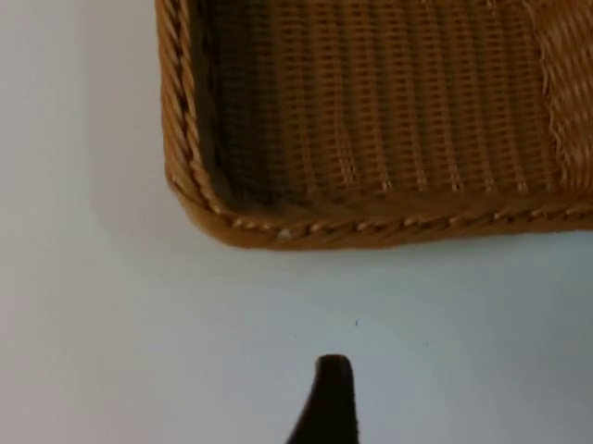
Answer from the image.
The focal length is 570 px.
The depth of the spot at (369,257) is 335 millimeters.
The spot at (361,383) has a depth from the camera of 318 millimeters.
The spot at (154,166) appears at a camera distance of 308 millimeters.
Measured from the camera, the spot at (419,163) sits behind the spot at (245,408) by 51 millimeters.
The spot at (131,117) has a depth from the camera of 310 millimeters.
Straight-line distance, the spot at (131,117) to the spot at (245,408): 167 millimeters.
